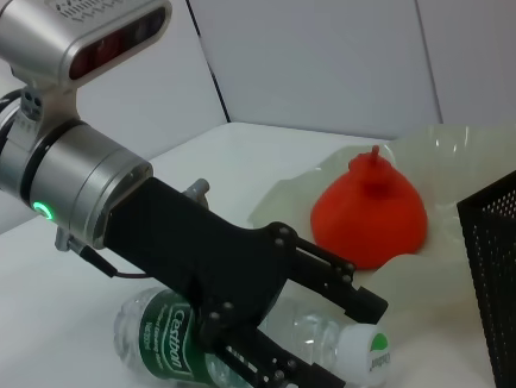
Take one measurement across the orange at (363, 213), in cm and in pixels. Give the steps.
Actual size ≈ 7.4 cm
Edges: (335, 181), (400, 254)
Apparent size = √((400 − 335)² + (254 − 181)²) = 98 px
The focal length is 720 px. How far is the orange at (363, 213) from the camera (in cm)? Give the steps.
Depth = focal length × actual size ÷ apparent size = 720 × 7.4 ÷ 98 = 54.4 cm
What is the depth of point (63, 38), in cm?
31.6
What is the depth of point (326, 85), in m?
0.80
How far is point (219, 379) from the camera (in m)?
0.41
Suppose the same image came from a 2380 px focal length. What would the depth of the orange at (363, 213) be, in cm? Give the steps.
Depth = focal length × actual size ÷ apparent size = 2380 × 7.4 ÷ 98 = 179.7 cm
